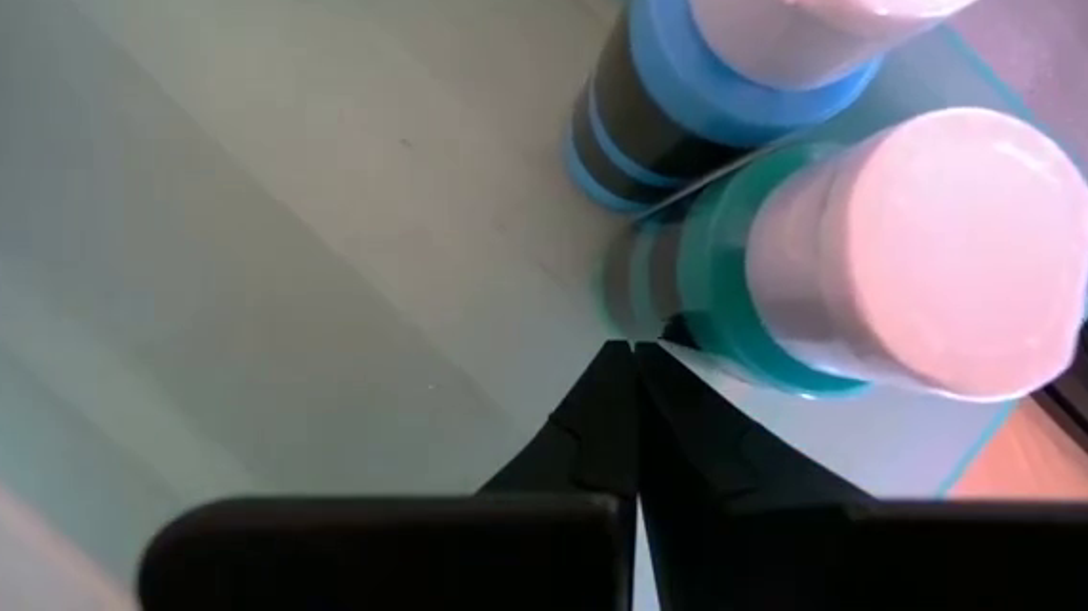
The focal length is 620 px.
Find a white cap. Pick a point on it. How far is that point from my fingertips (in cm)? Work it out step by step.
Where the fingertips would meet: at (638, 369), depth ≈ 10.9 cm
White cap: at (921, 240), depth ≈ 6.3 cm
Ahead = object depth − fingertip depth = 6.3 − 10.9 = -4.6 cm
Right of the fingertips ≈ 2.4 cm
Down from the fingertips ≈ -2.1 cm
Straight-line distance = √(ahead² + right² + down²) = √((-4.6)² + 2.4² + (-2.1)²) = 5.6 cm
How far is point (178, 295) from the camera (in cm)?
13.6
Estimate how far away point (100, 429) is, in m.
0.132
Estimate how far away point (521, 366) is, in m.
0.148
